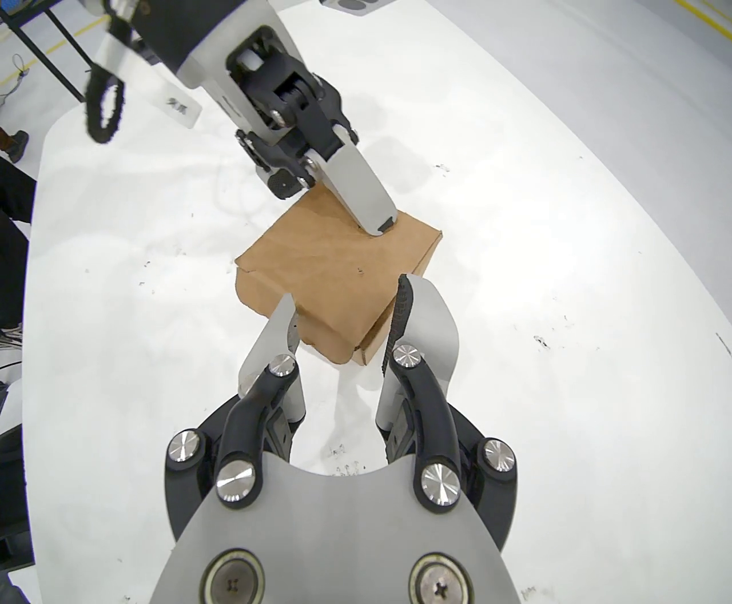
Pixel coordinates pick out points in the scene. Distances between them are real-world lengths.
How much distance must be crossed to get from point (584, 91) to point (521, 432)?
162.3cm

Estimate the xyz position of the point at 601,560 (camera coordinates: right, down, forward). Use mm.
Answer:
(161, 162, 148)

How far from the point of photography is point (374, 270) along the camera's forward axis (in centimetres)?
13.4

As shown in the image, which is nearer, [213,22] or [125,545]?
[213,22]

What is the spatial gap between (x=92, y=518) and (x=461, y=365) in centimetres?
30.3

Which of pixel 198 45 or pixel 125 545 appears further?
pixel 125 545

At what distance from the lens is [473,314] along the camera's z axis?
0.684ft

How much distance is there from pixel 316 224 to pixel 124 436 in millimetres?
229

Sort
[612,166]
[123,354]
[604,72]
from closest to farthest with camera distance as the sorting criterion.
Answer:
[123,354] → [612,166] → [604,72]

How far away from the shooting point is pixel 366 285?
0.426 feet

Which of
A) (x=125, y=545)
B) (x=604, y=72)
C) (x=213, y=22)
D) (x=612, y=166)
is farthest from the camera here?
(x=604, y=72)

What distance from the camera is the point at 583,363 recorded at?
0.610ft

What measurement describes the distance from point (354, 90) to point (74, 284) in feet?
1.200

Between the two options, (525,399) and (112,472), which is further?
(112,472)

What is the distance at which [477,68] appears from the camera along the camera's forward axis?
29.0cm

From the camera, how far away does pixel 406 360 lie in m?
0.087

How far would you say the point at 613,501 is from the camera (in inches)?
6.19

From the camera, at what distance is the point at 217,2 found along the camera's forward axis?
0.101m

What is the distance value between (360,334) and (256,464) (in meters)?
0.067

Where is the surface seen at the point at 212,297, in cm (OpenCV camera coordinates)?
(-11.9, -0.1, 24.6)

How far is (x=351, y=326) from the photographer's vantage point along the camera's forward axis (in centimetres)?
12.1

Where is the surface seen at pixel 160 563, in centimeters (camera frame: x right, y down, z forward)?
(-12.9, 18.6, 18.4)

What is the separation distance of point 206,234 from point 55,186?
0.255 meters
